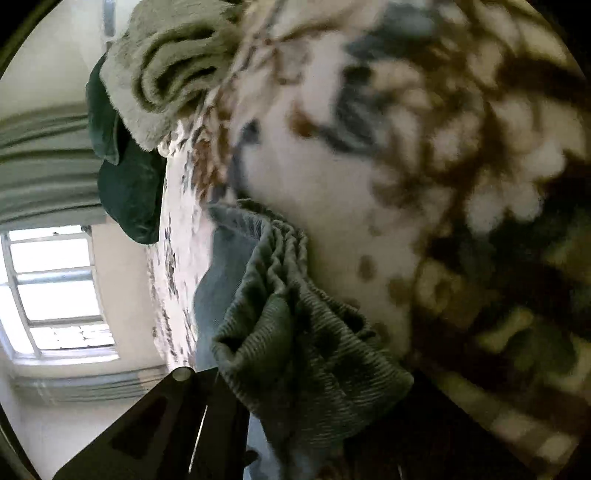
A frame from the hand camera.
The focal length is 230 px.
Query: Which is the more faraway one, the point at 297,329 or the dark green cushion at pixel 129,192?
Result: the dark green cushion at pixel 129,192
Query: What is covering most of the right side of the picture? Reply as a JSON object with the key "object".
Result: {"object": "floral blanket"}
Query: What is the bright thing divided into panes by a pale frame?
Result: A window
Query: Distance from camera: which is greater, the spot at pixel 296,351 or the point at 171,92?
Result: the point at 171,92
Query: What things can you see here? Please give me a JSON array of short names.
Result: ["floral blanket", "blue-grey garment with a gathered band", "rolled grey towel", "dark green cushions", "window", "grey-green curtains", "black gripper"]
